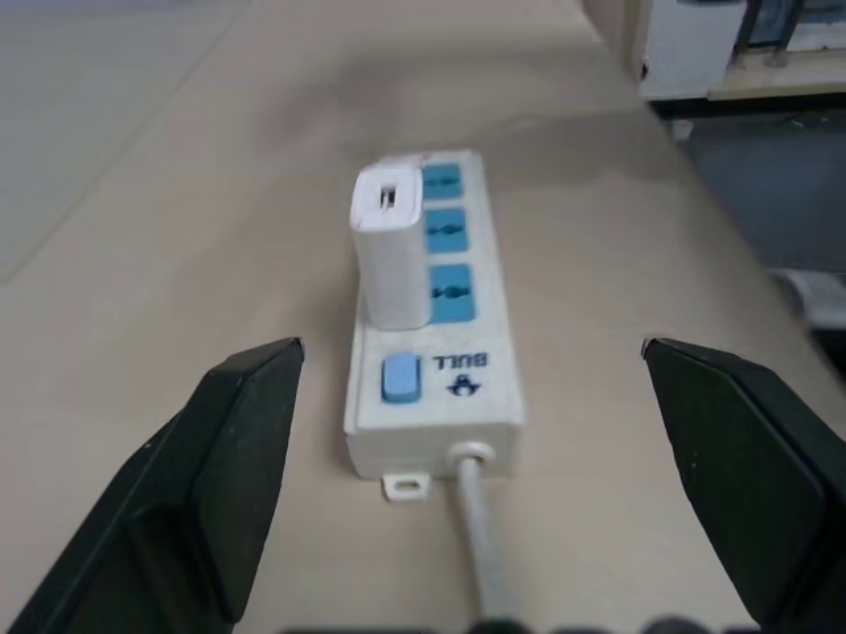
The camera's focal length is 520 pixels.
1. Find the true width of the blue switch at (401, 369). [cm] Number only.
1.1
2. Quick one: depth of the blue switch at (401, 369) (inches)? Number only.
6.4
